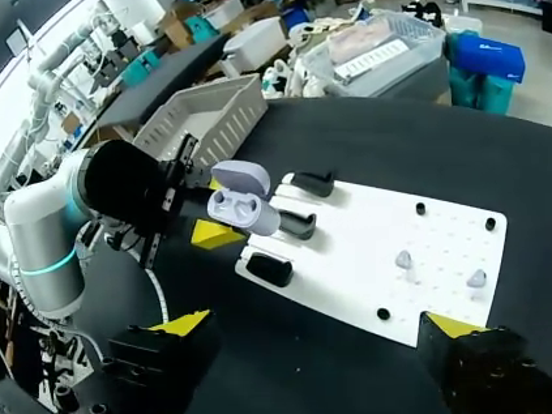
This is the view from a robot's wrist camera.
Tell me the distance from the camera to the surface at (405, 183).
Answer:
From the viewpoint of this photo, the surface at (405, 183) is 30.7cm away.
Does the surface at (533, 334) appear deeper in the image than the surface at (199, 395)?
Answer:
no
Please verify whether the lens is less than 40cm from the surface at (88, 180).
Answer:
yes
I wonder if the surface at (337, 12) is further away from the camera than the surface at (389, 328).
Answer:
yes
How far back from the lens is the surface at (405, 361)?
Answer:
The depth of the surface at (405, 361) is 20.7cm.
how far apart the surface at (389, 328) and the surface at (405, 183)
Answer:
In the real scene, the surface at (389, 328) and the surface at (405, 183) are separated by 17.4cm, point to point.
